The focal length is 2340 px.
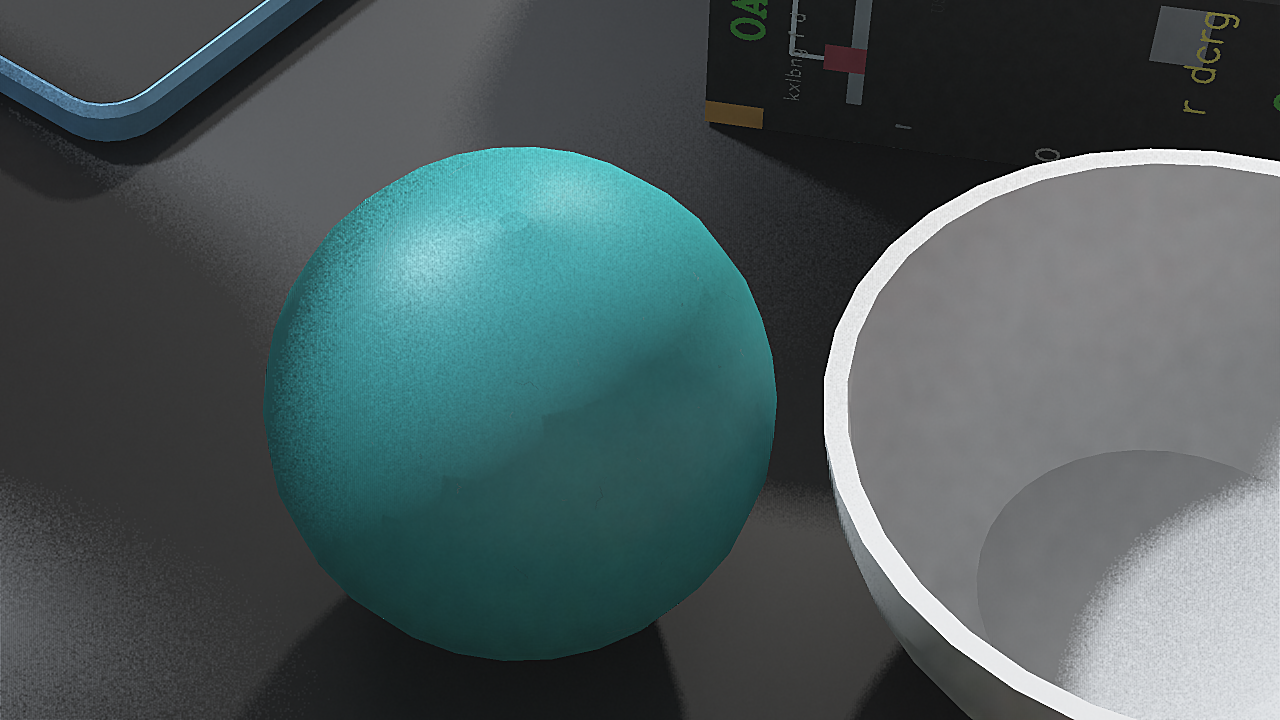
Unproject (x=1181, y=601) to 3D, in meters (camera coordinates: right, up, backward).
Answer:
(0.075, -0.033, -0.323)

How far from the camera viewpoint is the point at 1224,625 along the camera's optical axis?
1.050 ft

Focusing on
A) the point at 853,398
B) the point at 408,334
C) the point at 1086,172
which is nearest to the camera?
the point at 408,334

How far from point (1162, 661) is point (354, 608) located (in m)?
0.111

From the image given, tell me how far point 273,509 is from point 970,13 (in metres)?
0.132

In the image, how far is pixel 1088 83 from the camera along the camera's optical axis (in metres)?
0.370

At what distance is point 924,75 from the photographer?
1.232ft

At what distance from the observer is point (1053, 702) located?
26.6cm

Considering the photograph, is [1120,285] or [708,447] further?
[1120,285]

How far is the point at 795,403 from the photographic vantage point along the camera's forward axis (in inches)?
13.83

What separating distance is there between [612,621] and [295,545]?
0.062m

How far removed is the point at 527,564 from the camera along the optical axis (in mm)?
279

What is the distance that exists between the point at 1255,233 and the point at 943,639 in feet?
0.306

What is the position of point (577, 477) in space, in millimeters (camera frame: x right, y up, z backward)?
(-7, -14, -275)

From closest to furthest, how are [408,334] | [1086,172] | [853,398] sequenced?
1. [408,334]
2. [853,398]
3. [1086,172]

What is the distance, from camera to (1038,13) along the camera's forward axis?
362mm

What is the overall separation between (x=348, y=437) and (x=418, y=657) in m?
0.051

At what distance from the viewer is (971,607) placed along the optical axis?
12.58 inches

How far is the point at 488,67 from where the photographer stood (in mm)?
402

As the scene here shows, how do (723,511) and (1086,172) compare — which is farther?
(1086,172)

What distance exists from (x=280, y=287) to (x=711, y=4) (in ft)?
0.268

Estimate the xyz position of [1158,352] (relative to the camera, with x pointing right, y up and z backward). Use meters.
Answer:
(0.075, 0.001, -0.340)

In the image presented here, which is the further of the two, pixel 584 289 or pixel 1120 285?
pixel 1120 285
